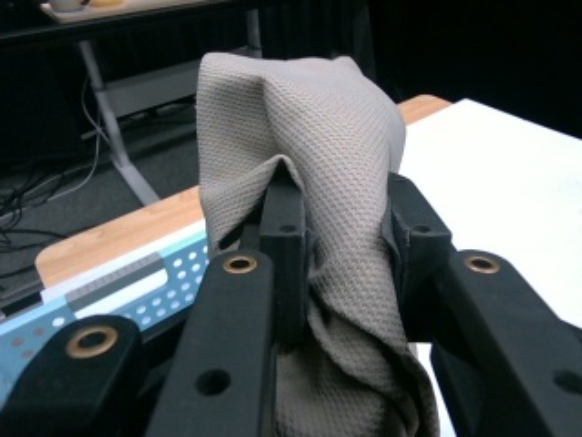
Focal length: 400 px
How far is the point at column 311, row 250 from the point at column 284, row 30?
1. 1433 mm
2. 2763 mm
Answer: 2
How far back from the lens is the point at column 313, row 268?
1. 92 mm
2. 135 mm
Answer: 1
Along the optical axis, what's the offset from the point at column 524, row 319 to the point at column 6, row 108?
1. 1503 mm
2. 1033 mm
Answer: 1
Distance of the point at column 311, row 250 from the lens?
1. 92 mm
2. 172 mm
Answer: 1
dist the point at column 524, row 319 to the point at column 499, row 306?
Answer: 4 mm
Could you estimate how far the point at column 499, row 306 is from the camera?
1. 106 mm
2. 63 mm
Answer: 2
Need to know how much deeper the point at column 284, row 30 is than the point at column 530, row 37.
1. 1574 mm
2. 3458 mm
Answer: 1
